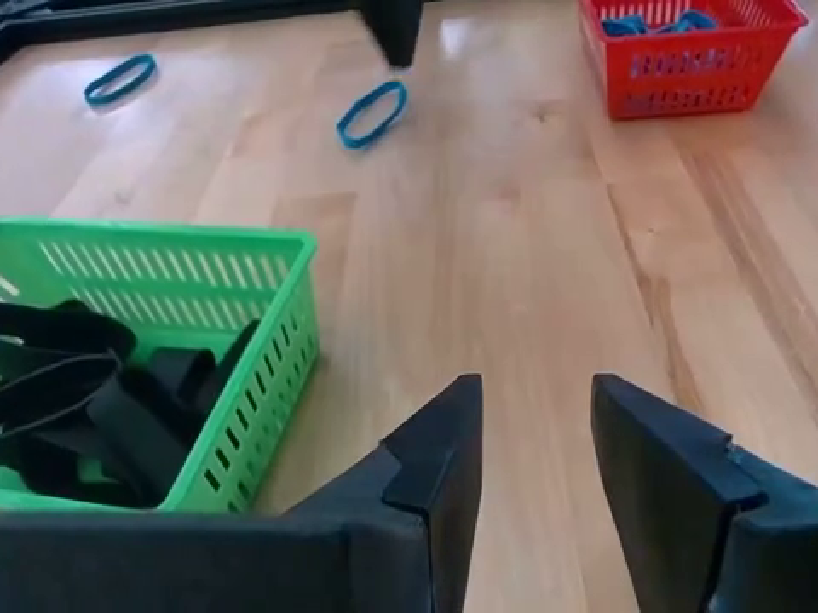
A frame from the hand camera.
distance gripper fingertips→the green basket at x=263, y=424 in m?
~0.122 m
